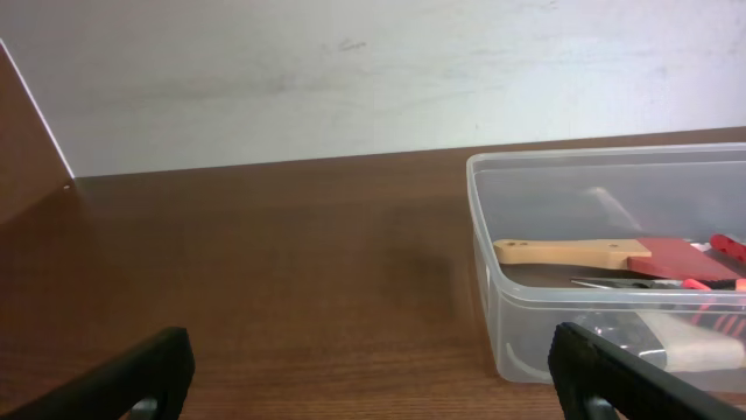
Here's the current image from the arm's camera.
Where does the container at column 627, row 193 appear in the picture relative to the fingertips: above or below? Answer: above
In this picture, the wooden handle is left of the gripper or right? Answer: right
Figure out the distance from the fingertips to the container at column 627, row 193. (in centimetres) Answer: 36.7 cm
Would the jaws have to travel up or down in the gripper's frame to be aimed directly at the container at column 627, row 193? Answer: down
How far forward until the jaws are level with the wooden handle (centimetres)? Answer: 21.3 cm
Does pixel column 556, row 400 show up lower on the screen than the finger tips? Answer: yes
